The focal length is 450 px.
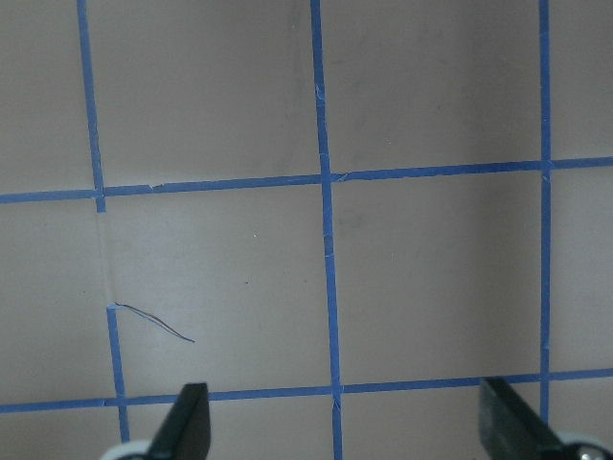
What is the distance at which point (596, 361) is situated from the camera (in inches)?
19.91

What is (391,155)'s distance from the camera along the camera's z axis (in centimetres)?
47.9

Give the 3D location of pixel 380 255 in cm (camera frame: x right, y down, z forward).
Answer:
(8.0, 2.8, 49.1)

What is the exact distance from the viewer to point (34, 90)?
1.541 ft

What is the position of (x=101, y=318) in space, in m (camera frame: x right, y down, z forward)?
(-0.232, 0.099, 0.499)

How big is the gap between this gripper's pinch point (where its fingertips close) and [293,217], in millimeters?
335

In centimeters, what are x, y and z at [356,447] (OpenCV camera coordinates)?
(5.6, 25.2, 51.7)

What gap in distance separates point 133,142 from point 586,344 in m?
0.551

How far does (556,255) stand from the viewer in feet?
1.613

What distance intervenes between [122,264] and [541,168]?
0.470m

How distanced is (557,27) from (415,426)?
0.464 metres

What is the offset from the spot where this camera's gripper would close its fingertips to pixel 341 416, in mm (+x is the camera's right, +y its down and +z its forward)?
(26, 157, 353)

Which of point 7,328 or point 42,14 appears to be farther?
point 7,328

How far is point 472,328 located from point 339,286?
0.517 ft

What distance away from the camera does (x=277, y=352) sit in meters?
0.504

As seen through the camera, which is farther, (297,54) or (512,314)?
(512,314)

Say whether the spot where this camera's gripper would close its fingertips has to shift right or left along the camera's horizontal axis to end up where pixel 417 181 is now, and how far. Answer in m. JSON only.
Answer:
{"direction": "right", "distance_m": 0.106}

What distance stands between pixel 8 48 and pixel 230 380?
16.93 inches

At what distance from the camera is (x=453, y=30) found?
46.4 cm

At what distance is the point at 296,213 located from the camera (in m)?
0.486

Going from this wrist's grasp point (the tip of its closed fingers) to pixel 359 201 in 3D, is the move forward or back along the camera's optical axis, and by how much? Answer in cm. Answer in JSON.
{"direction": "forward", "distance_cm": 32.4}

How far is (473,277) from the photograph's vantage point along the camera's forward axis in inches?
19.46

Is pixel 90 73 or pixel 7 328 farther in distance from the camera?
pixel 7 328

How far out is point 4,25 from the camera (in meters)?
0.462

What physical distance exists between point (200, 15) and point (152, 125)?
4.87 inches
